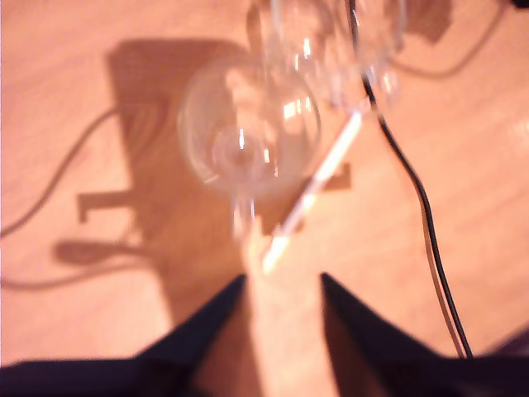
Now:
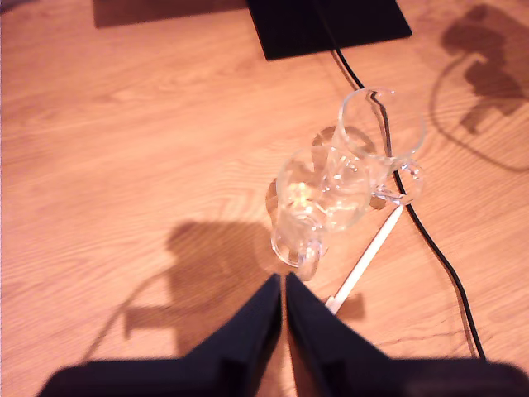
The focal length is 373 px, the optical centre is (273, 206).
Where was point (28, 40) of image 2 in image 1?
out of view
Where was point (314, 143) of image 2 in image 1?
[249, 16]
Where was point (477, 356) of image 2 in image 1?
[435, 270]
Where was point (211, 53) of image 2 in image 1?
out of view
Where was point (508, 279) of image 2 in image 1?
[479, 182]
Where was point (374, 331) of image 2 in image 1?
[327, 256]
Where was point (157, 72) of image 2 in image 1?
out of view
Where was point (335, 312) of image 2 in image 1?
[283, 242]
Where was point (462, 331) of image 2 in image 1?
[422, 245]
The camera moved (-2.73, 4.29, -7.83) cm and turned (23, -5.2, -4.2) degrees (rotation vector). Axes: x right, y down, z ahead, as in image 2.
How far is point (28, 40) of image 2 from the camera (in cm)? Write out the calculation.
In image 1: out of view, so can't triangulate
Depth ≈ 41.7 cm
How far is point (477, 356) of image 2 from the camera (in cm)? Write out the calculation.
In image 1: (435, 270)
Lens distortion: small
Corrected for the turn = (435, 270) rotated by (-23, 5.2, 4.2) degrees = (500, 472)
Shift in y = 472 - 356 = 116 px
Pixels from centre = 472 - 206 = 266 px
Depth = (focal length * move down - pixels from centre * move ahead) / shift = (373 * 4.29 - 266 * (-7.83)) / 116 = (1600.17 - (-2082.78)) / 116 = 3682.95 / 116 = 31.7 cm
